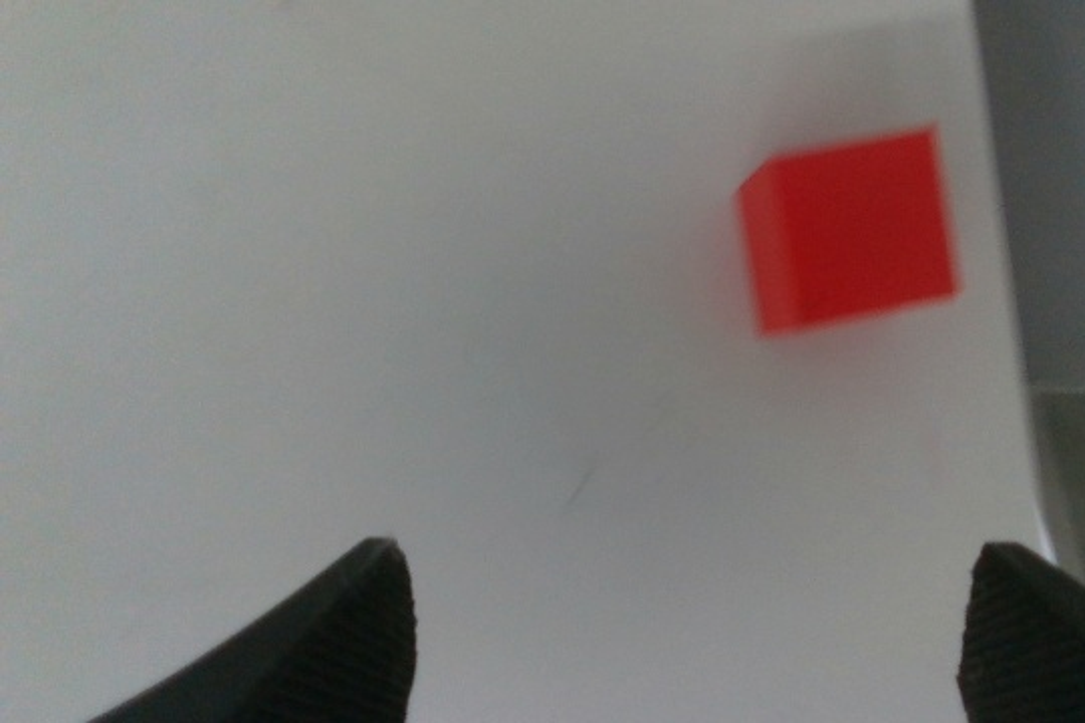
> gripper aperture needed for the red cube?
0.060 m
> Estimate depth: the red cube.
0.254 m
